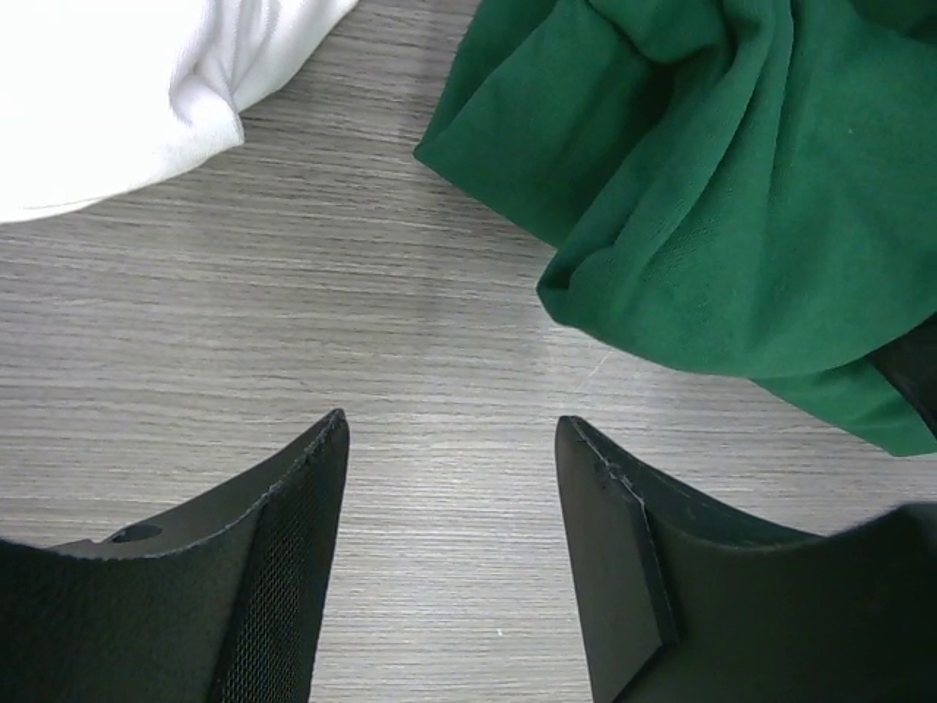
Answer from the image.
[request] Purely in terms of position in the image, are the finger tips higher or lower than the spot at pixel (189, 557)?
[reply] Higher
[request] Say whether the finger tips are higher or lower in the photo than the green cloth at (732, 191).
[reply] Lower
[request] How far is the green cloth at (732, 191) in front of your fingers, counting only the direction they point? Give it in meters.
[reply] 0.031 m
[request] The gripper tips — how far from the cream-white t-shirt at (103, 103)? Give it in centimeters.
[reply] 12.5 cm
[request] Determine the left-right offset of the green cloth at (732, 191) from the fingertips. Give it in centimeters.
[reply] Right: 6.4 cm
